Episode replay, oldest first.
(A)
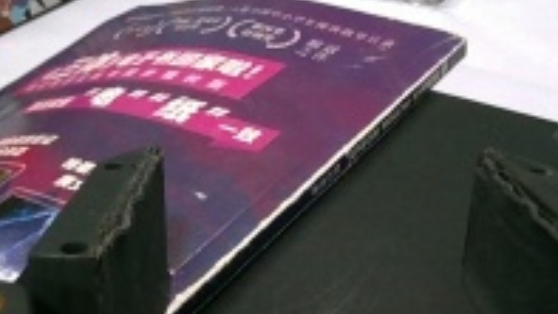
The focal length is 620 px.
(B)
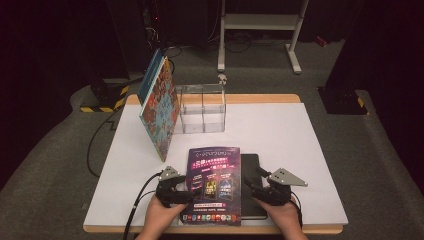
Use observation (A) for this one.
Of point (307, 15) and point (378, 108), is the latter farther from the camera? no
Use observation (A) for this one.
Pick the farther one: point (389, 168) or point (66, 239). point (389, 168)
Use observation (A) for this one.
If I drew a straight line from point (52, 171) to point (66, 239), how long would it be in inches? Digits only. 4.4
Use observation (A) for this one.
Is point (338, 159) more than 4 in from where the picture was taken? yes
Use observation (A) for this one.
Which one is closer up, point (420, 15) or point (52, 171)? point (52, 171)
